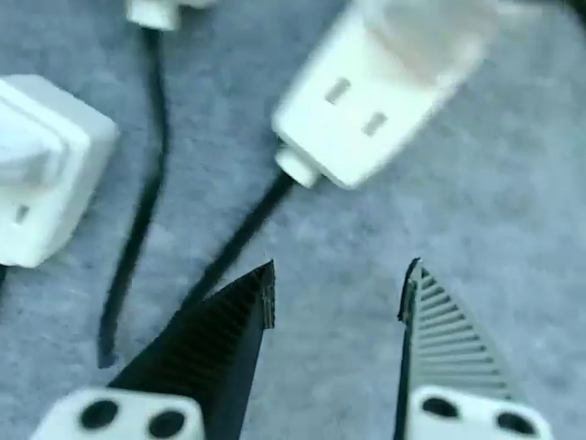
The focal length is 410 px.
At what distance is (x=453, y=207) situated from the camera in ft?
0.422

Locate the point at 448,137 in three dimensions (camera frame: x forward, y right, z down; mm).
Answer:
(121, 45, -25)

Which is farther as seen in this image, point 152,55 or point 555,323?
point 555,323

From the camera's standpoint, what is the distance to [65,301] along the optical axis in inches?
5.65

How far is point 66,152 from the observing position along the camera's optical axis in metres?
0.102

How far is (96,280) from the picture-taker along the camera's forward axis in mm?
140

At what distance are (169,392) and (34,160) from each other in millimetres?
61

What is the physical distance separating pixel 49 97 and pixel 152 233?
0.157 ft

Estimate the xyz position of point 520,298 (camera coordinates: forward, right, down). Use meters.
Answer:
(0.140, 0.077, 0.026)

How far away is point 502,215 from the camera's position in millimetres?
129

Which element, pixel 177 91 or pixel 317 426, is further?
pixel 317 426

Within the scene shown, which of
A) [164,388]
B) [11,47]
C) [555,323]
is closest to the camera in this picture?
[164,388]

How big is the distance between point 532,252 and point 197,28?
0.400 feet

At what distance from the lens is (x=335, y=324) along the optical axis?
5.71 inches

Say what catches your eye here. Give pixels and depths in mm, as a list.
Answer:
- white two-slot socket (366, 102): 99 mm

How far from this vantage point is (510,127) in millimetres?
120

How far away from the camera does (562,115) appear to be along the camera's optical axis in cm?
11.8

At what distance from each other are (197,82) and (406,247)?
0.082 metres
